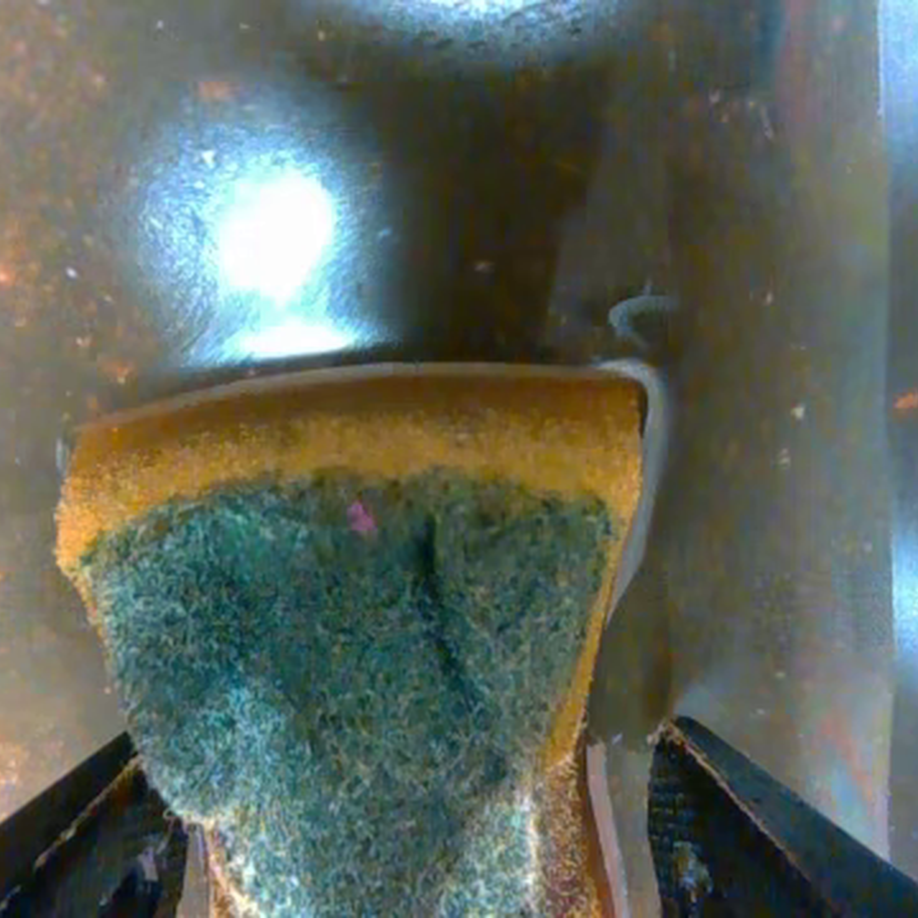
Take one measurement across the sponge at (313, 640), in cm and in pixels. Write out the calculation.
True size ≈ 4.4 cm
Edges: (103, 640), (597, 640)
Apparent size = 597 - 103 = 494 px
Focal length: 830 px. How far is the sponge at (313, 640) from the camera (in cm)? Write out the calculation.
Depth = focal length * true size / apparent size = 830 * 4.4 / 494 = 7.4 cm
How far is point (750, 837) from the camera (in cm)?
6.8
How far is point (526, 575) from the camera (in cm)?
7.2
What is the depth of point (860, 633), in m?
0.10
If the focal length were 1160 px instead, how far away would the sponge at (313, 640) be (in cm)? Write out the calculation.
Depth = focal length * true size / apparent size = 1160 * 4.4 / 494 = 10.3 cm
